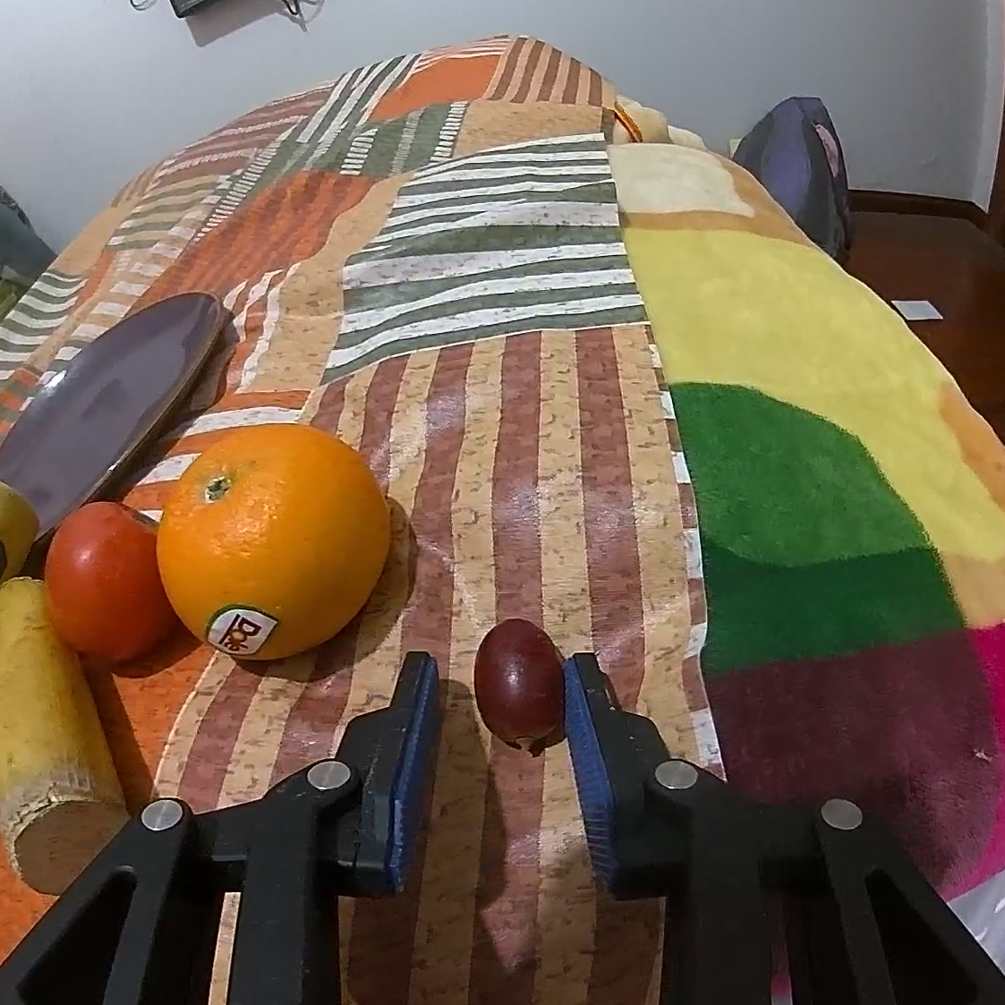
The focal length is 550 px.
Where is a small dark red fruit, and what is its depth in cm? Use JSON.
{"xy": [518, 693], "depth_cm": 10.7}
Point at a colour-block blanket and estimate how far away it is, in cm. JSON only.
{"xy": [825, 481], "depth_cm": 13.5}
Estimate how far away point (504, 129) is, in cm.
37.2
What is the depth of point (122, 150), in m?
0.94
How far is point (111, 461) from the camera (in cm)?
17.4
